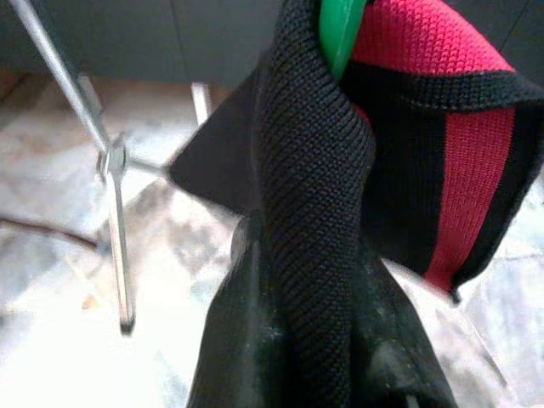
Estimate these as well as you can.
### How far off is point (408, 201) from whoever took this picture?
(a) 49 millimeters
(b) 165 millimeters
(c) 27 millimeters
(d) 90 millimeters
(d) 90 millimeters

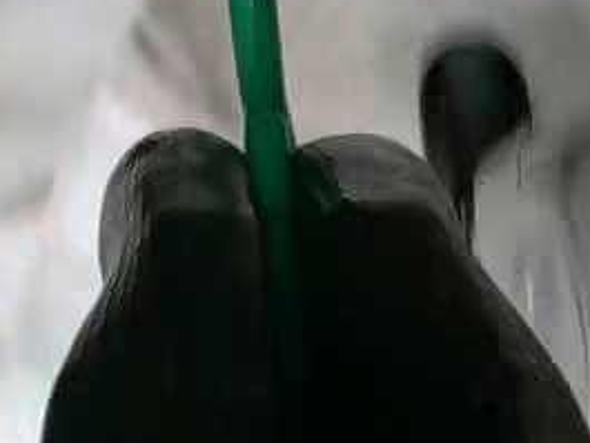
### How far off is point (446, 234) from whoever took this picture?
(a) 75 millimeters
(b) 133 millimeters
(a) 75 millimeters

